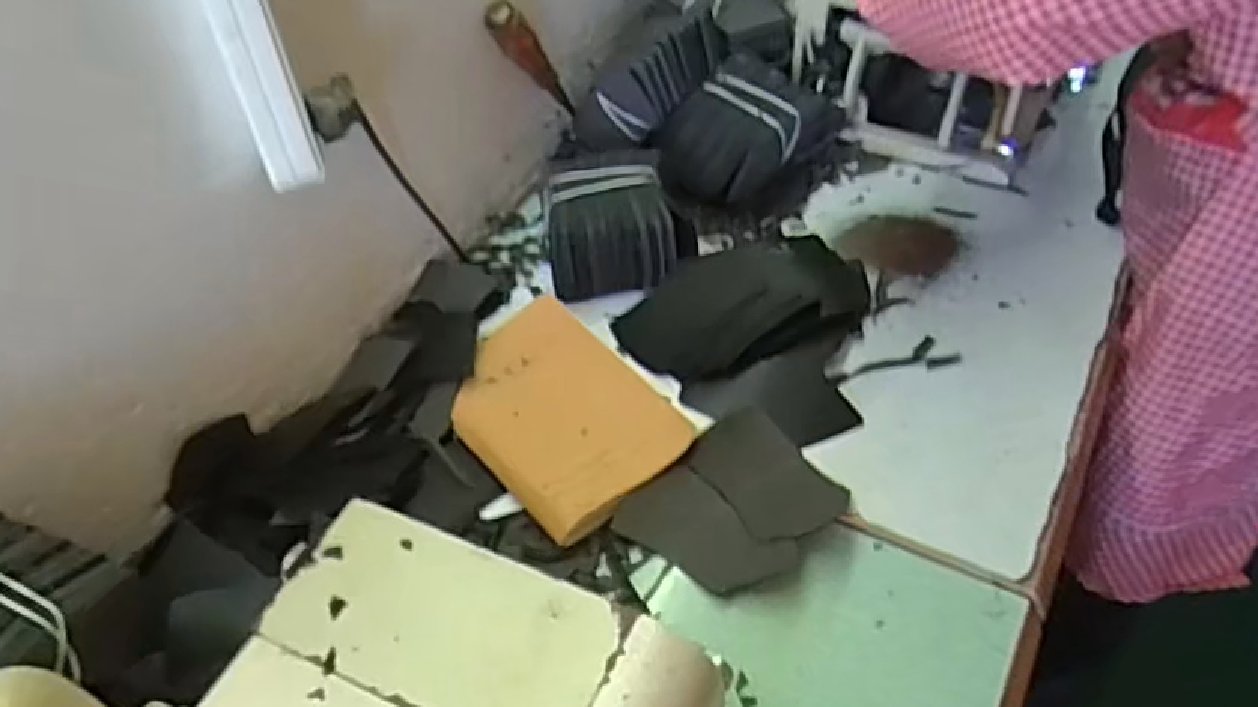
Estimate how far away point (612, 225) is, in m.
0.796
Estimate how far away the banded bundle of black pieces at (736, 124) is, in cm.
89.6
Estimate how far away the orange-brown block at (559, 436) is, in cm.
71.8
